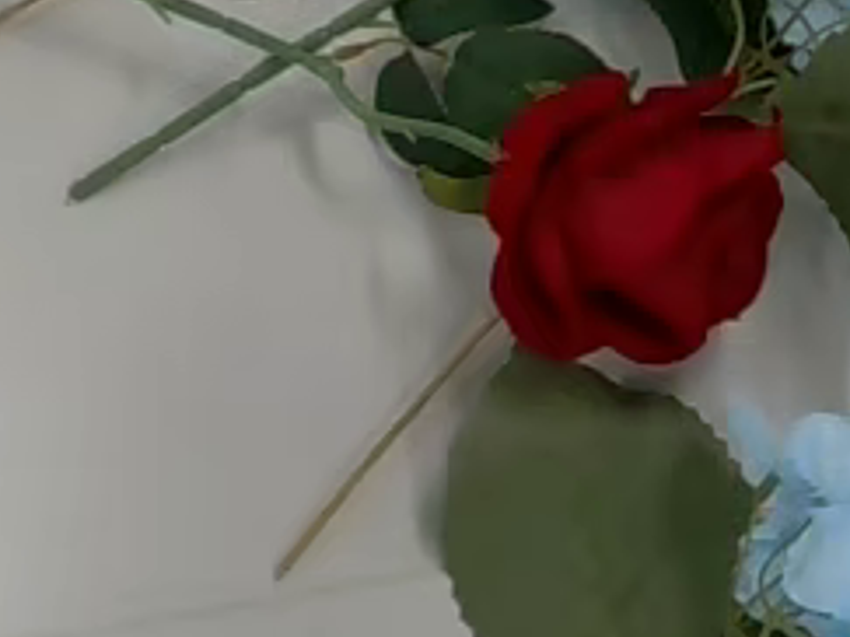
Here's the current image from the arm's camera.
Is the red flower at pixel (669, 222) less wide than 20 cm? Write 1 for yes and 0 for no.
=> 1
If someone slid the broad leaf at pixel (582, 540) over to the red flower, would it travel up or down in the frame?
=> up
